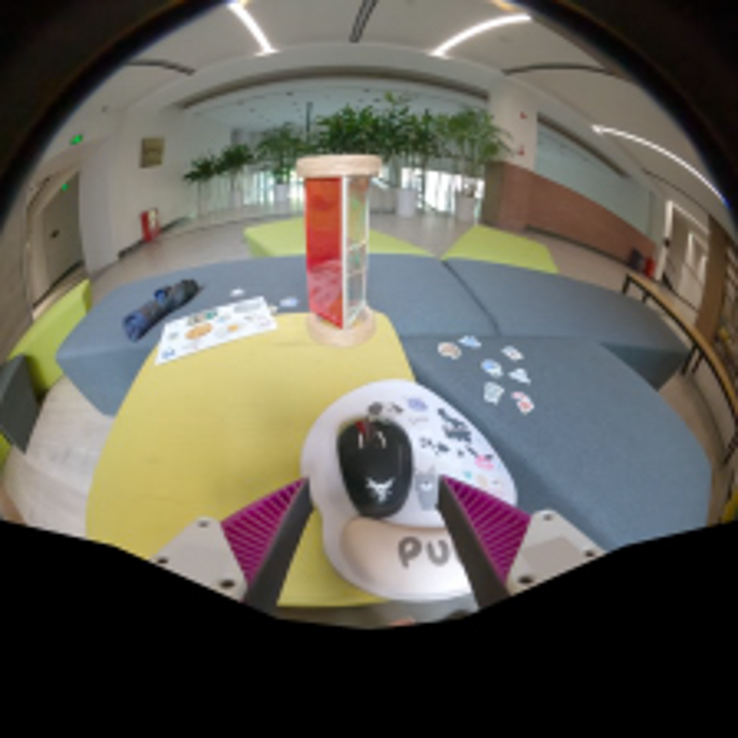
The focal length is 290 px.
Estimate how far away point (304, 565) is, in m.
0.181
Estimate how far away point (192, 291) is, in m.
0.628
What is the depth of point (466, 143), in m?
3.081
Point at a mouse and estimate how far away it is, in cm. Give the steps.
Location: (373, 456)
Opposite edges: (340, 467), (410, 467)
Size in pixels = 410 − 340 = 70 px
Physical size ≈ 5.6 cm
Depth = focal length × physical size ÷ size in pixels = 290 × 5.6 ÷ 70 = 23.2 cm
